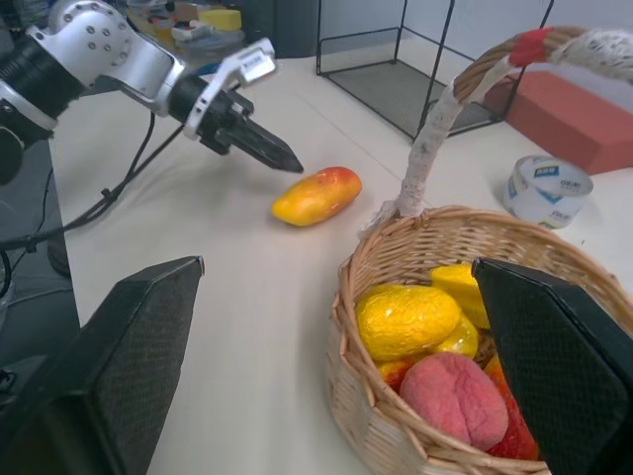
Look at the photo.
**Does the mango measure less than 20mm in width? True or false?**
false

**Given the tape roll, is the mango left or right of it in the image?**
left

